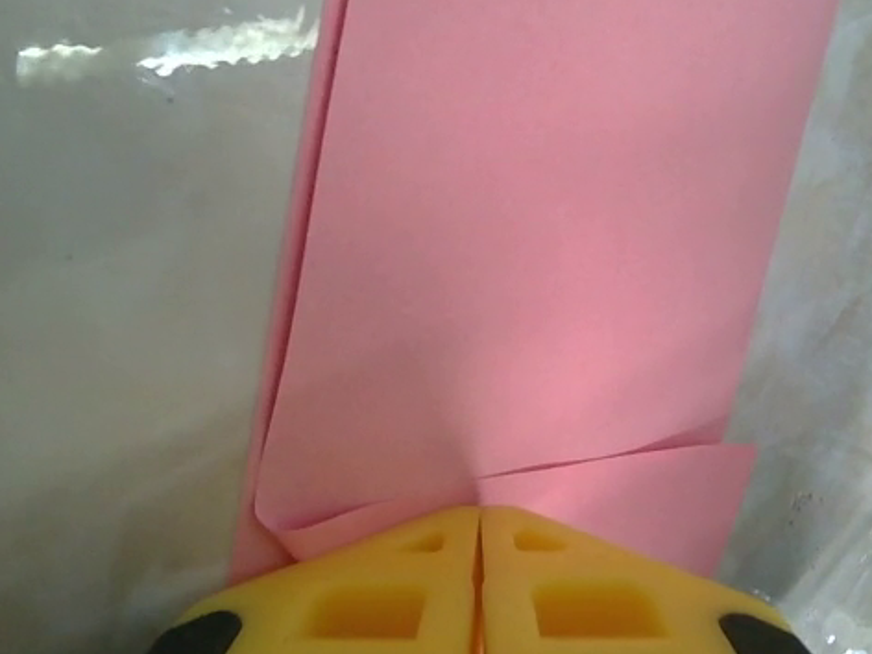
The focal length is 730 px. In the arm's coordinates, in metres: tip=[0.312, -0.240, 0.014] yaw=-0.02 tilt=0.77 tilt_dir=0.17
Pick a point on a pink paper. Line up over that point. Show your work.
Pink paper: pixel (558, 193)
Going straight down, the gripper lands at: (471, 532)
Error right in the picture ~ 0.014 m
Error up in the picture ~ 0.043 m
Picture right, in the arm's axes = (cos(yaw), sin(yaw)) = (cos(-0.02), sin(-0.02)) = (1.000, -0.020)
Picture up, in the arm's axes = (-sin(yaw), cos(yaw)) = (0.020, 1.000)
Move = error right * picture right + error up * picture up = 0.014 * (1.000, -0.020) + 0.043 * (0.020, 1.000) = (0.015, 0.043) m
New position = tip + move = (0.312, -0.240) + (0.015, 0.043) = (0.327, -0.197) m
Length of the move = sqrt(0.015**2 + 0.043**2) = 0.046 m
Already lined up (within 0.02 m)? 0.046 >= 0.02, so no
